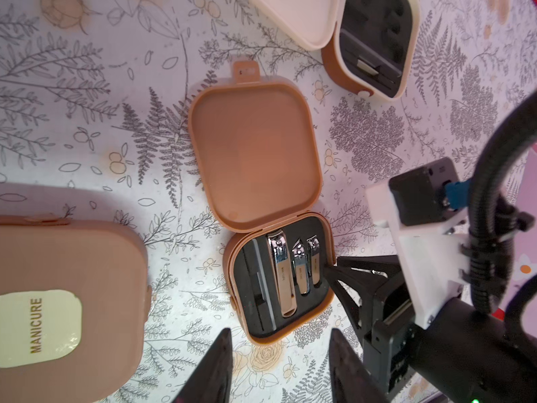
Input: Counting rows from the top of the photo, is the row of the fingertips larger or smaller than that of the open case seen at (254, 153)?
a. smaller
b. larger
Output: b
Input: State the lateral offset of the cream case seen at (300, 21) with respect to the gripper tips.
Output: 1.3 cm right
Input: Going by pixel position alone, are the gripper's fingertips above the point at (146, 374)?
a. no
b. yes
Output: b
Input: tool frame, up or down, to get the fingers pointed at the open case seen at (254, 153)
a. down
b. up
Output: b
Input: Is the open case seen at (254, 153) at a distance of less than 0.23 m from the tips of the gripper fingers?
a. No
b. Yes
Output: b
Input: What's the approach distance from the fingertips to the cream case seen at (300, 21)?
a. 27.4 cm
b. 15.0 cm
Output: b
